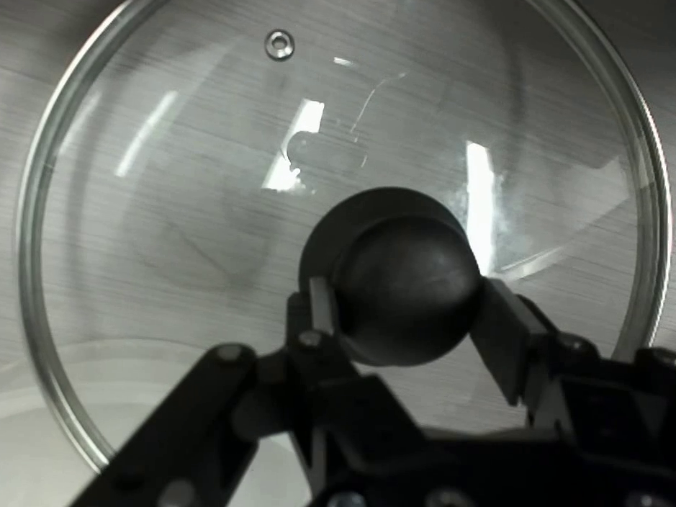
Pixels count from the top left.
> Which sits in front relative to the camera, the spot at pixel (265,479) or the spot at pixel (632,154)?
The spot at pixel (632,154)
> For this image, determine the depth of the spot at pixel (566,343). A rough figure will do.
13 centimetres
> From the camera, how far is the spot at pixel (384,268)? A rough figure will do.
15 centimetres
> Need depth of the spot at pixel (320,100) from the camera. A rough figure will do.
22 centimetres
